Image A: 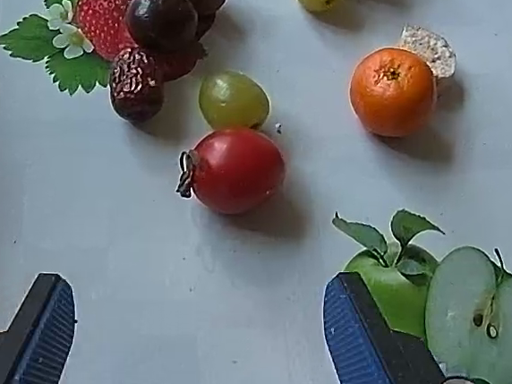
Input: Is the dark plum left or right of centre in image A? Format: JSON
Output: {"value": "left"}
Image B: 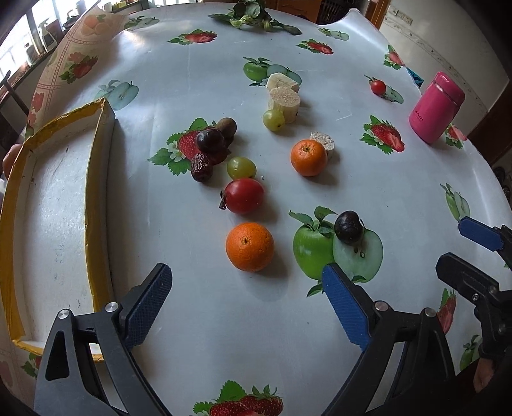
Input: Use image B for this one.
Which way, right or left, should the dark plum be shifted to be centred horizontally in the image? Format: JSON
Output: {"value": "left"}
